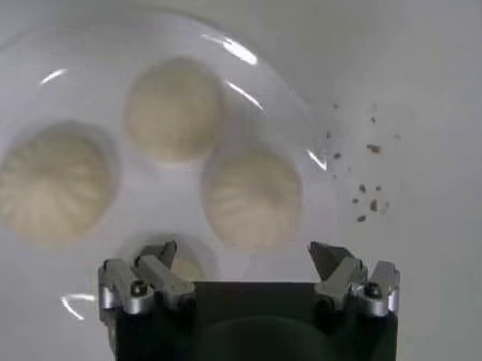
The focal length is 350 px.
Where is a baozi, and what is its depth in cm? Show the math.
Position in the image: (251, 194)
Endpoints: (212, 226), (297, 175)
Span in pixels = √((297 − 212)² + (226 − 175)²) = 99 px
Real span ≈ 8.8 cm
Distance = focal length × real span / span in pixels = 350 × 8.8 / 99 = 31.1 cm
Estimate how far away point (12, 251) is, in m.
0.27
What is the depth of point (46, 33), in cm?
27.5
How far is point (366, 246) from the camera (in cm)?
33.8
